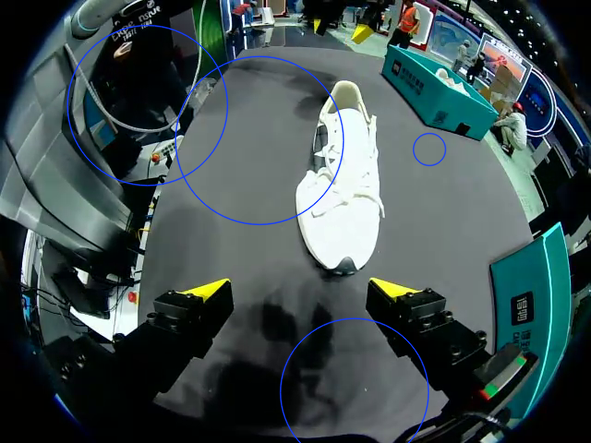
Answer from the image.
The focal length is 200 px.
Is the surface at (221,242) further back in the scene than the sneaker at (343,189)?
Yes
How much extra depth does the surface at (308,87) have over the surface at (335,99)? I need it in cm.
Approximately 21.1 centimeters
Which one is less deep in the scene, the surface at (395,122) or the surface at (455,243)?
The surface at (455,243)
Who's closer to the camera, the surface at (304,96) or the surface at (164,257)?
The surface at (164,257)
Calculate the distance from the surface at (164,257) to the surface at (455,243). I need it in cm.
Approximately 47.4 centimeters
